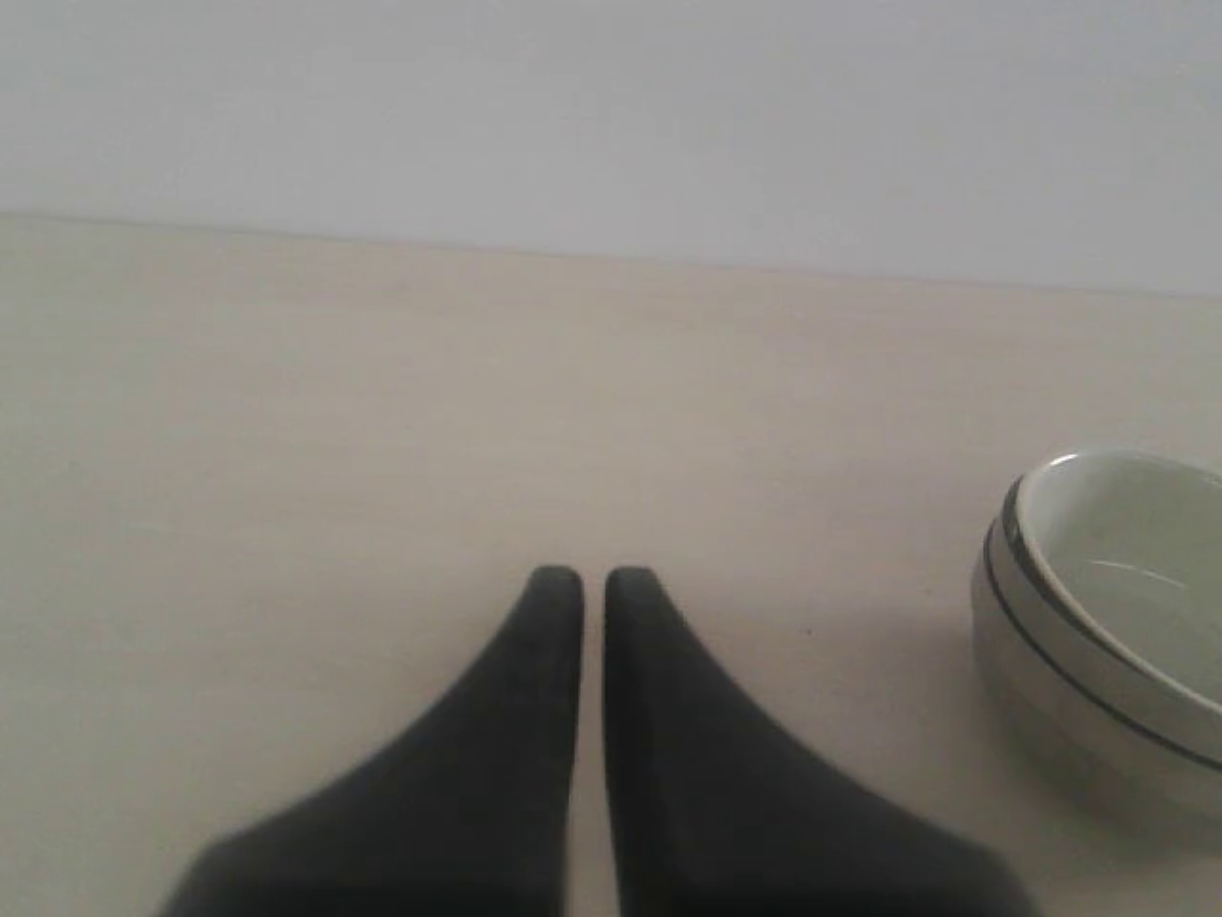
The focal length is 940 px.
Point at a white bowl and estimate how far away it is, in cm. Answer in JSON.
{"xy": [1137, 564], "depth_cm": 36.7}
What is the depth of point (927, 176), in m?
0.668
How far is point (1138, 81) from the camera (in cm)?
63.3
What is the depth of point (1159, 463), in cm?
36.0
